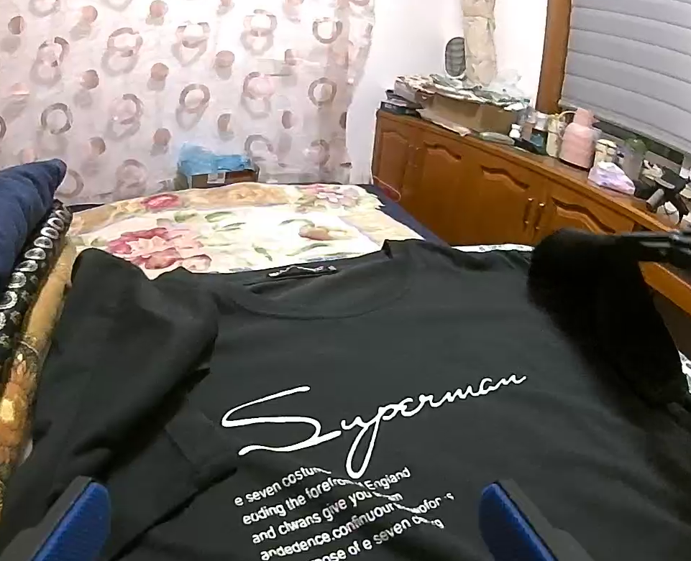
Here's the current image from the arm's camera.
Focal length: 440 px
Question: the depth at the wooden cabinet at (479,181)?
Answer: 1694mm

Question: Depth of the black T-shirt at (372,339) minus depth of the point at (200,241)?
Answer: -772mm

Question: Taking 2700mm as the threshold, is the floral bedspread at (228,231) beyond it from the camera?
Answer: no

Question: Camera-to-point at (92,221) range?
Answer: 1141mm

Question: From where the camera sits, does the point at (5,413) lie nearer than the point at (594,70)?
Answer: yes

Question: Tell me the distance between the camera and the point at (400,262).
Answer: 404mm

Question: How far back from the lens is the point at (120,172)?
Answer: 1767mm

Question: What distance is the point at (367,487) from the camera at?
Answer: 191mm

